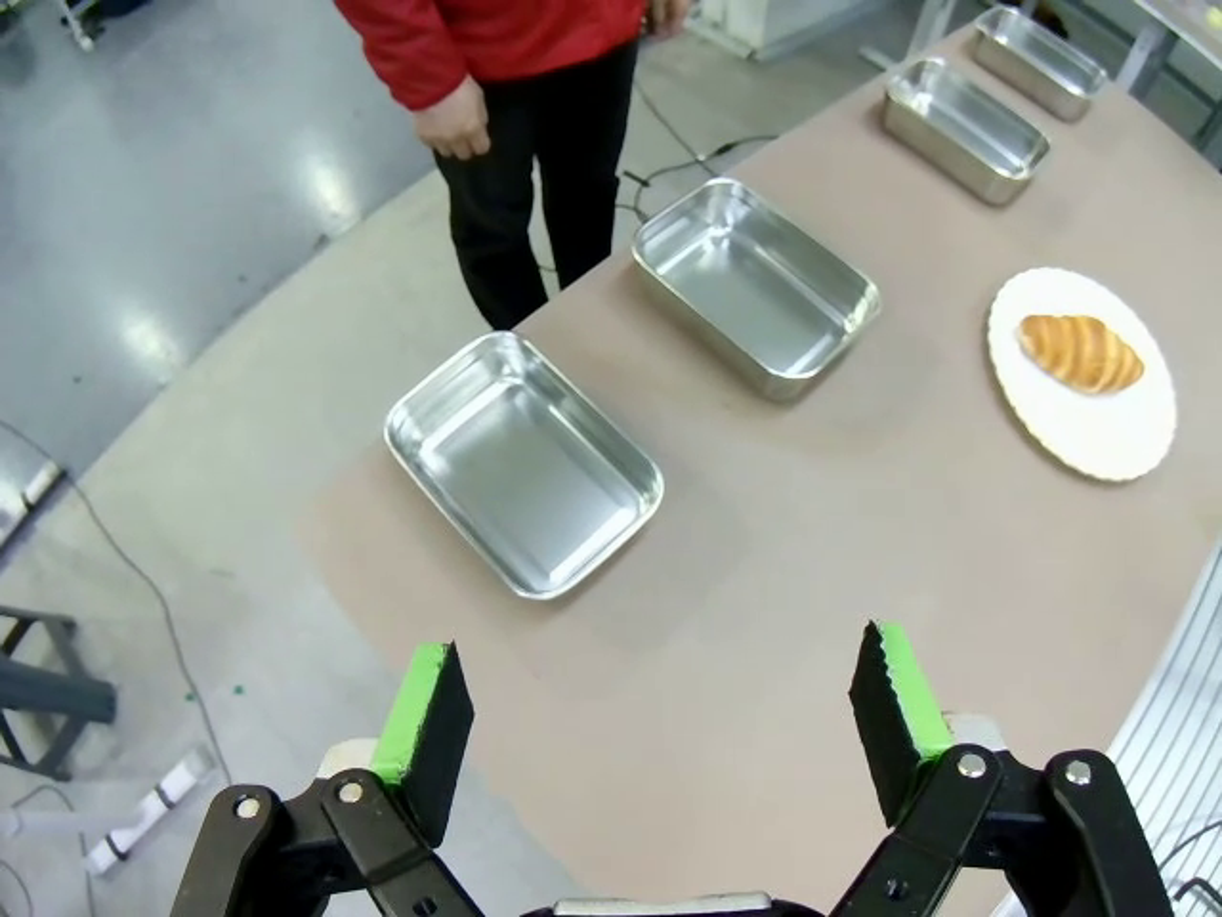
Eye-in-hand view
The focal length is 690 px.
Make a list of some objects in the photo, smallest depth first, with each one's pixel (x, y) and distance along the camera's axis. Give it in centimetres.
1. croissant: [1081, 352], 50.8 cm
2. white plate: [1123, 436], 51.1 cm
3. rectangular metal tray: [522, 465], 52.4 cm
4. rectangular metal tray: [770, 298], 57.3 cm
5. rectangular metal tray: [930, 107], 67.1 cm
6. rectangular metal tray: [1062, 79], 71.3 cm
7. dark gray stool: [83, 700], 121.4 cm

